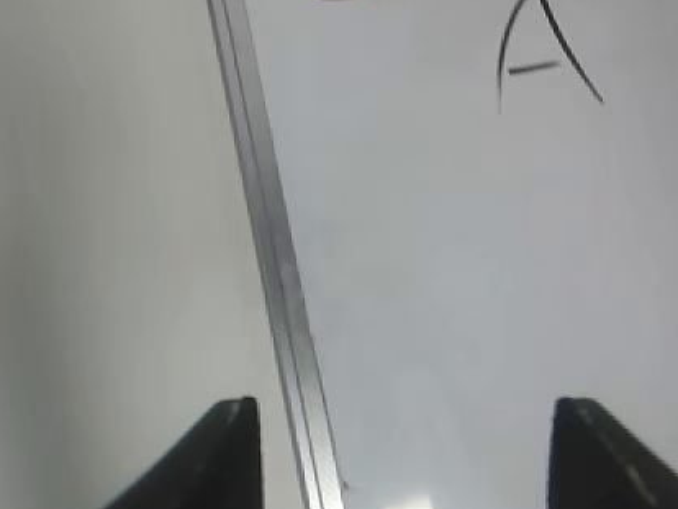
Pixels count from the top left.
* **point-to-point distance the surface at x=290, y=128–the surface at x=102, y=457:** 18.8 cm
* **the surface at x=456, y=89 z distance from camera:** 43.3 cm
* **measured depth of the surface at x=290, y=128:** 42.2 cm
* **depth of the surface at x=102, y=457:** 40.0 cm
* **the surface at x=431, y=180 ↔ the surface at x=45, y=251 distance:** 19.9 cm
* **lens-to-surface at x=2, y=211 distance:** 41.0 cm
